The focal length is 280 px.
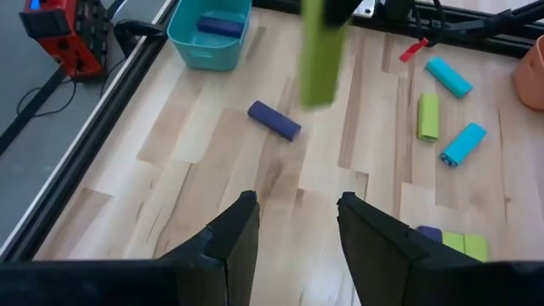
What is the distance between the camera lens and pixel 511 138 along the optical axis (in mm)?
396

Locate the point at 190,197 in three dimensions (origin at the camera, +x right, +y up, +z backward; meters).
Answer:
(-0.105, -0.053, -0.346)

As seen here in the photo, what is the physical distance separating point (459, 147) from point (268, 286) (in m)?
0.31

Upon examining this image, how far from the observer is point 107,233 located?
0.32 metres

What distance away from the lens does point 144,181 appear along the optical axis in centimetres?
35.4

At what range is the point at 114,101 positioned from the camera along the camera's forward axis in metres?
0.39

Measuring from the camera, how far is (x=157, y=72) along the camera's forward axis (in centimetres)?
43.4

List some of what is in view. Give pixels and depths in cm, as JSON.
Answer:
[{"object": "teal bin", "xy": [210, 36], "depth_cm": 46.6}]

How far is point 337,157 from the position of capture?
1.234 feet

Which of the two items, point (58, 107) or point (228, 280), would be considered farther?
point (58, 107)

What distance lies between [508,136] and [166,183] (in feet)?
1.60

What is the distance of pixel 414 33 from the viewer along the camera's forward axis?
0.48 m

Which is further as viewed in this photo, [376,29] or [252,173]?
[376,29]

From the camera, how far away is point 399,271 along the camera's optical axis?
0.206ft

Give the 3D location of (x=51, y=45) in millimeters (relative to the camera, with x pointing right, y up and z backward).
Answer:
(-990, 489, -1208)

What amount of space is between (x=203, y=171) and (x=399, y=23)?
0.41 m

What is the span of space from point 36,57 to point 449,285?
2.10 metres

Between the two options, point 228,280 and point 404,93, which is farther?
point 404,93
